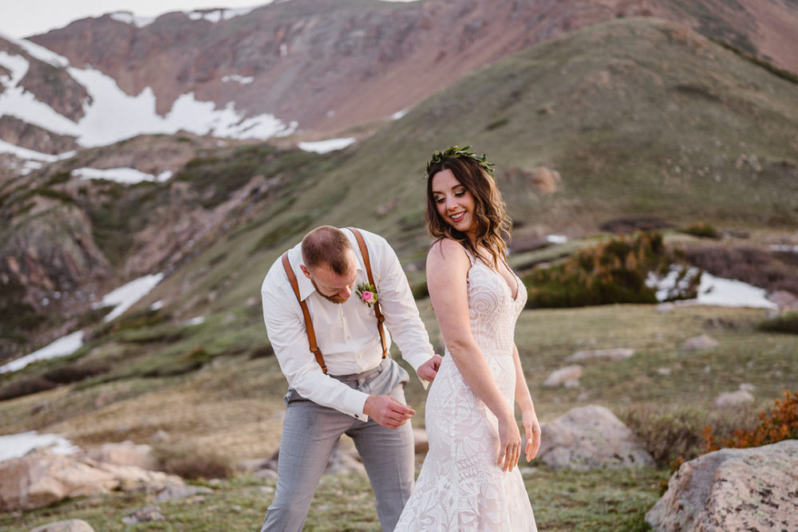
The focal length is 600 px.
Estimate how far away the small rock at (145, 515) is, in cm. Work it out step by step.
Edge pixels: (121, 520), (162, 514)
Real size ≈ 40.2 cm
Size in pixels = √((162 - 121)² + (520 - 514)²) = 41 px
Depth = focal length × real size / size in pixels = 600 × 40.2 / 41 = 588.3 cm
